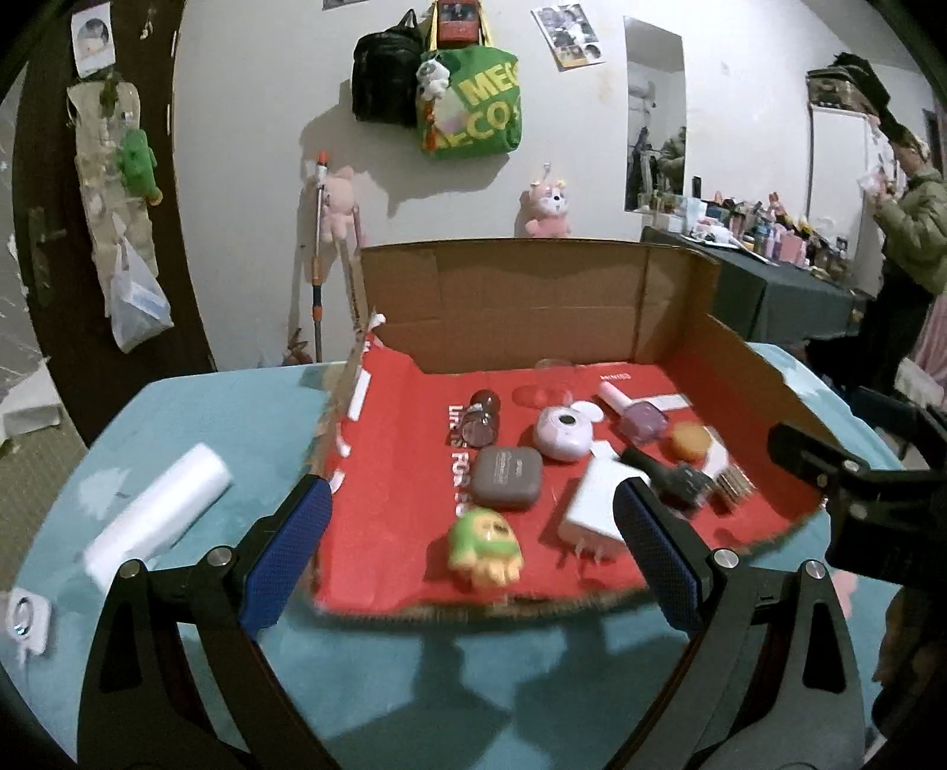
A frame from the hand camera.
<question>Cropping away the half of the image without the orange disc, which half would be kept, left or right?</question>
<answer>right</answer>
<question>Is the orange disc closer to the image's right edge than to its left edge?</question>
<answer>yes</answer>
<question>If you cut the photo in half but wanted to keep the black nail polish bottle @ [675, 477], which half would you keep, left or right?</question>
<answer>right</answer>
